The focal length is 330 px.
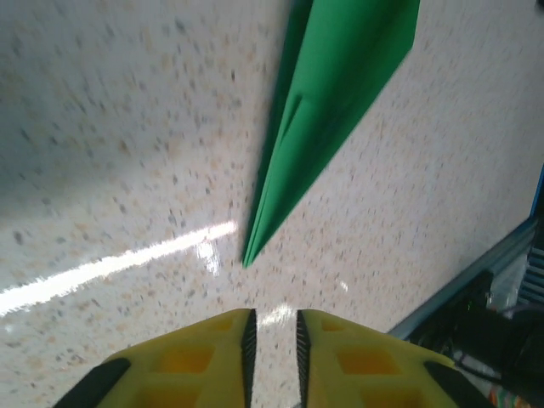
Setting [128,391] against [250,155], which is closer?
[128,391]

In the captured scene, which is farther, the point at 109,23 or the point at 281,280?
the point at 281,280

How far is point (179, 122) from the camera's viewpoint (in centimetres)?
13.8

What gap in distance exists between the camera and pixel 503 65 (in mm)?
324

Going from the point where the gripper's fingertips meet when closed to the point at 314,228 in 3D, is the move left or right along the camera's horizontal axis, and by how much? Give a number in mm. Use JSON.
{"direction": "right", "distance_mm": 26}

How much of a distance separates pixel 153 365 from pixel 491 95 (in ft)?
1.256

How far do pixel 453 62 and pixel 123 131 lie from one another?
0.259 meters

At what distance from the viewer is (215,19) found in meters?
0.136

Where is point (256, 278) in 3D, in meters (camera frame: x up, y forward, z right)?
(-0.043, 0.191, -0.009)

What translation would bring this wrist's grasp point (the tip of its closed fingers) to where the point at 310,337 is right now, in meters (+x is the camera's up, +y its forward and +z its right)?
(0.005, -0.021, 0.007)

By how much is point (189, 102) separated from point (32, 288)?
0.093 m

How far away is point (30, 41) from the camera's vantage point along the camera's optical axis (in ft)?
0.334

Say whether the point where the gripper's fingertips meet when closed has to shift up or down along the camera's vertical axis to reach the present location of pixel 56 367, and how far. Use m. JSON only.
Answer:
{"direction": "down", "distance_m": 0.033}

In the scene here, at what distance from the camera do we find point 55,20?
104 millimetres

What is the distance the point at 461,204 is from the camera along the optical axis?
350mm

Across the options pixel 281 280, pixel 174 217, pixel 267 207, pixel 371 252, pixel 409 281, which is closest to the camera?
pixel 174 217

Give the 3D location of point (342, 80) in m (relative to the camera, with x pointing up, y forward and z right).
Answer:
(0.070, 0.188, 0.040)

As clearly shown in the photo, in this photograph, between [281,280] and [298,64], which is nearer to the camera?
[298,64]

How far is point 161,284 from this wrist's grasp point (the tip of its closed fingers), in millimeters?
80

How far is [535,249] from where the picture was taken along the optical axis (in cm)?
60.6

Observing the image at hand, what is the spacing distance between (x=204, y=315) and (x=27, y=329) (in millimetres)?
77

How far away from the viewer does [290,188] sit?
18.5 centimetres

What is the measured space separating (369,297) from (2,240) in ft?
0.822

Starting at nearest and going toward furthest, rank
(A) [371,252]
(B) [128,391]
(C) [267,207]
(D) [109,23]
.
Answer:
(B) [128,391], (D) [109,23], (C) [267,207], (A) [371,252]

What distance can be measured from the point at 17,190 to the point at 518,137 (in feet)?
1.643

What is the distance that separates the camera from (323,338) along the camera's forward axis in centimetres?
7.0

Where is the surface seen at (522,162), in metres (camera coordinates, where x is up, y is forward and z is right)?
(0.056, 0.446, 0.341)
